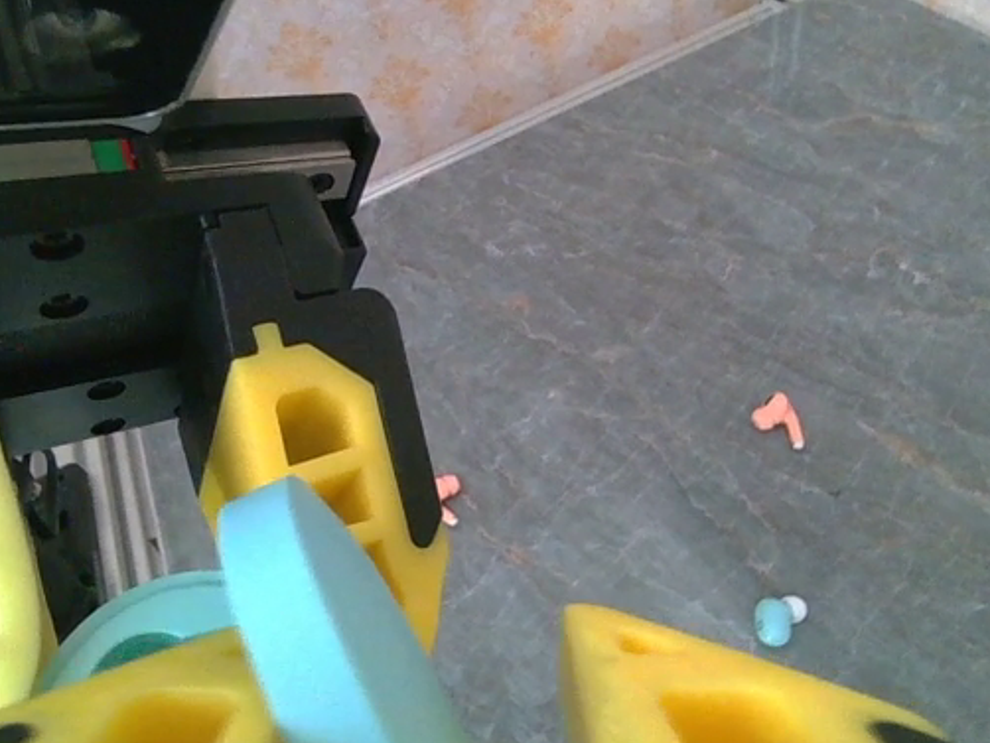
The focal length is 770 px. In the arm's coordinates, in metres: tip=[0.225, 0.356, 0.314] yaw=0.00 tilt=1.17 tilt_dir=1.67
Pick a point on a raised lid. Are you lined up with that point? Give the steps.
Raised lid: pixel (336, 673)
Spot straight below the gripper: (448, 642)
Error right in the picture ≈ -0.004 m
Error up in the picture ≈ -0.013 m
Picture right, in the arm's axes = (cos(yaw), sin(yaw)) = (cos(0.00), sin(0.00)) = (1.000, 0.000)
Picture up, in the arm's axes = (-sin(yaw), cos(yaw)) = (0.000, 1.000)
Move = error right × picture right + error up × picture up = -0.004 × (1.000, 0.000) + (-0.013) × (0.000, 1.000) = (-0.004, -0.013) m
Target = tip + move = (0.225, 0.356) + (-0.004, -0.013) = (0.221, 0.343) m
Length of the move = √((-0.004)² + (-0.013)²) = 0.014 m
Lined up (within 0.02 m)? 0.014 < 0.02, so yes
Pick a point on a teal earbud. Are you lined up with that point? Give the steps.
Teal earbud: pixel (776, 617)
Spot straight below the gripper: (448, 642)
Error right in the picture ≈ 0.092 m
Error up in the picture ≈ 0.102 m
Picture right, in the arm's axes = (cos(yaw), sin(yaw)) = (cos(0.00), sin(0.00)) = (1.000, 0.000)
Picture up, in the arm's axes = (-sin(yaw), cos(yaw)) = (0.000, 1.000)
Move = error right × picture right + error up × picture up = 0.092 × (1.000, 0.000) + 0.102 × (0.000, 1.000) = (0.092, 0.102) m
Target = tip + move = (0.225, 0.356) + (0.092, 0.102) = (0.317, 0.458) m
Length of the move = √(0.092² + 0.102²) = 0.137 m
Lined up (within 0.02 m)? 0.137 ≥ 0.02, so no
